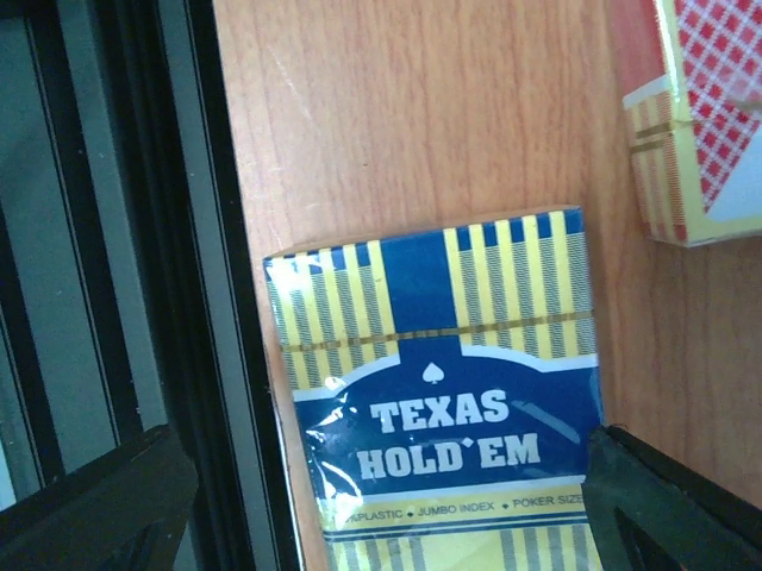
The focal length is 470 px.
Prompt: Estimate the sideways and vertical offset of the blue deck at (435, 394) from the gripper's line of sight. No need to be exact.
Response: right by 1 centimeter, up by 1 centimeter

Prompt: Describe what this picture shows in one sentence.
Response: A gripper's two dark fingers reach in over a blue and yellow Texas Hold 'Em card box on a wood-grain surface, with a red-patterned box at the upper right and dark ridged strips on the left.

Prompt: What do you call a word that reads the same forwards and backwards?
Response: A palindrome

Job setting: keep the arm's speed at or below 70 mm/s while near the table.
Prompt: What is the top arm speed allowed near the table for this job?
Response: 70 mm/s

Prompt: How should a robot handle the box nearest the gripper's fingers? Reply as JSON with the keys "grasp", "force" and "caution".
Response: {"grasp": "pinch the two opposite long sides", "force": "gentle to moderate", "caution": "the shiny wrapping may slip, and squeezing too hard could crush the box"}

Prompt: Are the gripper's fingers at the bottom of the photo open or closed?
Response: Open, spread apart

